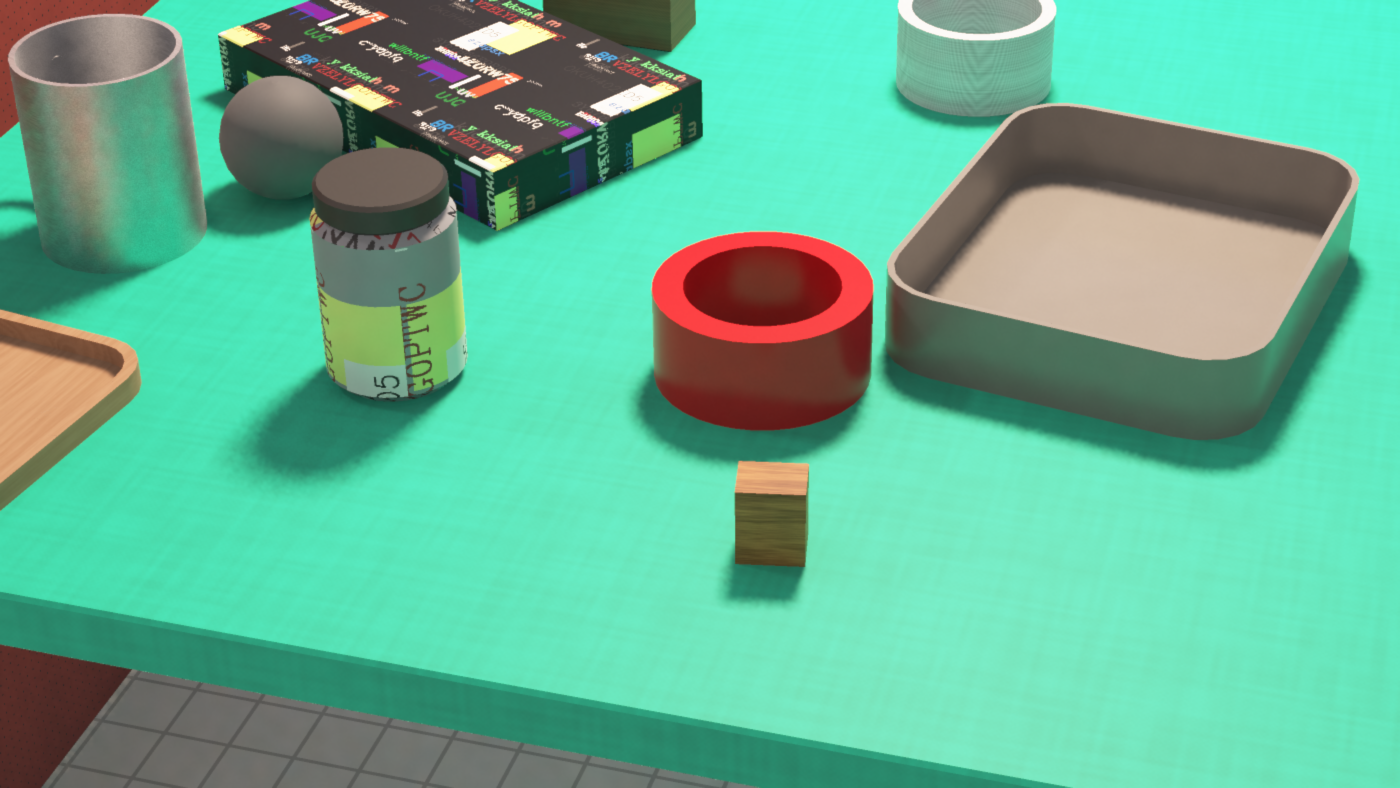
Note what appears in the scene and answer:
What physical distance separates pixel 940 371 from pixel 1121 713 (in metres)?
0.25

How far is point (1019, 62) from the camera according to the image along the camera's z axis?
143.7cm

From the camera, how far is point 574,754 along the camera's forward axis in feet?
6.87

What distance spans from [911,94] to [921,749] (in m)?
0.57

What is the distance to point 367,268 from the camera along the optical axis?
1157 mm

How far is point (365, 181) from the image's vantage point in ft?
3.83

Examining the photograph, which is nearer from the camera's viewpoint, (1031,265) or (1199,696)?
(1199,696)

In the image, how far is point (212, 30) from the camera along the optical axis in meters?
1.57

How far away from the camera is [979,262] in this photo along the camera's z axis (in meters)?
1.30

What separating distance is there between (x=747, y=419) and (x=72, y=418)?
0.31 meters

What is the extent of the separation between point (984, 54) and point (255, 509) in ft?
1.73

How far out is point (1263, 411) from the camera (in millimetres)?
1178

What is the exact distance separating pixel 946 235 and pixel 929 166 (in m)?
0.12

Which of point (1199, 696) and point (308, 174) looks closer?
point (1199, 696)

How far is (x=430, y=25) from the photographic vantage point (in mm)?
1479

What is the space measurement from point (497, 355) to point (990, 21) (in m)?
0.43

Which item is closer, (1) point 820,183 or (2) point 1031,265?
(2) point 1031,265

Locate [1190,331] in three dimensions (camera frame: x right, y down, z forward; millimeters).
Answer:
(242, -31, 1241)

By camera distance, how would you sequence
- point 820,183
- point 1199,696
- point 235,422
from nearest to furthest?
point 1199,696 < point 235,422 < point 820,183

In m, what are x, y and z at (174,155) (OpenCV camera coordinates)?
(-0.271, -0.123, 1.299)

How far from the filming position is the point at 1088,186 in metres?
1.37

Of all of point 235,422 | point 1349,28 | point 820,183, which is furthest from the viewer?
point 1349,28

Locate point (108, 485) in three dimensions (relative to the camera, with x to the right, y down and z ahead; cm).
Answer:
(-27.0, 4.2, 114.8)
